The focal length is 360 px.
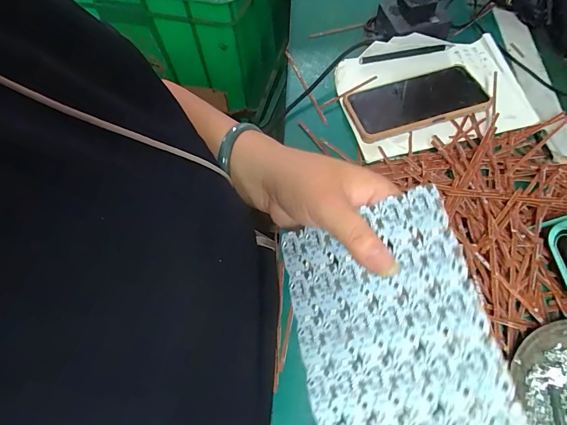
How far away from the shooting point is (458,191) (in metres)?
0.372

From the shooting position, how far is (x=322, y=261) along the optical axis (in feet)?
0.783

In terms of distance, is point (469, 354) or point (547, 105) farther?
point (547, 105)

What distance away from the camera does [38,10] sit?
7.62 inches

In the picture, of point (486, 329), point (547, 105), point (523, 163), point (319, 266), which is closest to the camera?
point (486, 329)

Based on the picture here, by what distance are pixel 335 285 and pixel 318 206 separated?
52mm

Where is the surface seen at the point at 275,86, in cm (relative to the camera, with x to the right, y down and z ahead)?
(-2.2, -36.3, 103.7)

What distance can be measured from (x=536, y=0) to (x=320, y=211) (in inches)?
21.84

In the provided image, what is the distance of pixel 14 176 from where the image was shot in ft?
0.924

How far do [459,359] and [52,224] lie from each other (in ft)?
1.033

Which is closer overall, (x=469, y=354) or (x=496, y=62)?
(x=469, y=354)

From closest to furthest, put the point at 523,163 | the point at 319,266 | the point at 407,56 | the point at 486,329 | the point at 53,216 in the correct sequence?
the point at 486,329 → the point at 319,266 → the point at 53,216 → the point at 523,163 → the point at 407,56

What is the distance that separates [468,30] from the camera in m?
0.516

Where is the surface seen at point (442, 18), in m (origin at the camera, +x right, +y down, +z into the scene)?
(0.207, -0.252, 0.469)

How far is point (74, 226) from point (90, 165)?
0.057 m

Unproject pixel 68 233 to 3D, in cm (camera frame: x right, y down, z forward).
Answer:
(-18.3, 1.8, 30.8)

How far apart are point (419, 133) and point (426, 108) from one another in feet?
0.103

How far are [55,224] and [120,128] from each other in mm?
157

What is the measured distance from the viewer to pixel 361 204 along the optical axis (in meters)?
0.234

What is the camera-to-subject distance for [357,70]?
48.2cm

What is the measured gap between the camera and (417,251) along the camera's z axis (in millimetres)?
212

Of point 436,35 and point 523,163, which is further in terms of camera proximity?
point 436,35

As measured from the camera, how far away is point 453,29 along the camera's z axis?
51.8 centimetres
